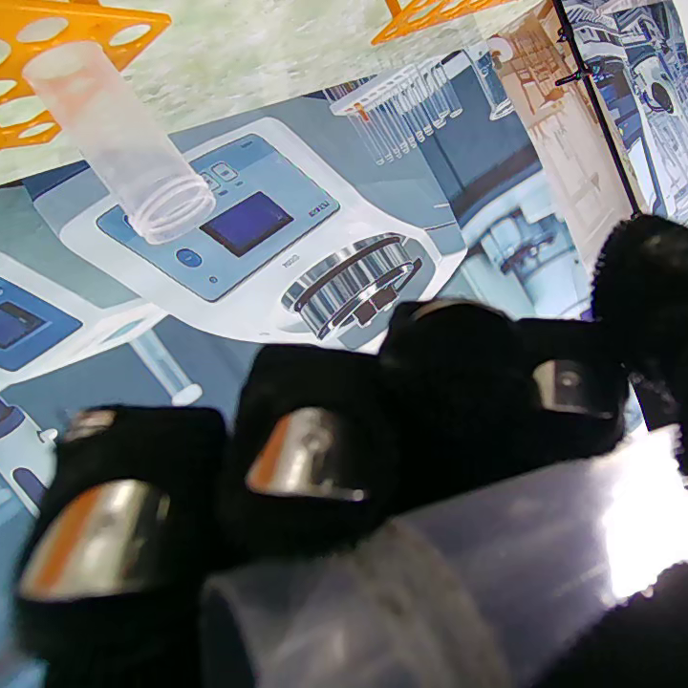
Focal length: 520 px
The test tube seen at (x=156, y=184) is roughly 2.8 cm across.
